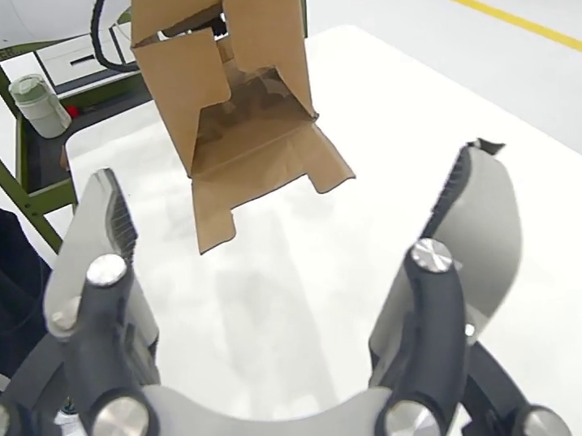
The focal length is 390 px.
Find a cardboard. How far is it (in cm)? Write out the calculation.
Pixel: (211, 84)
Endpoints: (148, 88), (302, 37)
Apparent size = sqrt((302 - 148)^2 + (88 - 37)^2) = 162 px
Actual size ≈ 7.6 cm
Depth = focal length * actual size / apparent size = 390 * 7.6 / 162 = 18.3 cm
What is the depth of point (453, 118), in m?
0.570
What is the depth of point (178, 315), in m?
0.419
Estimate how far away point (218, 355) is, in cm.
38.4
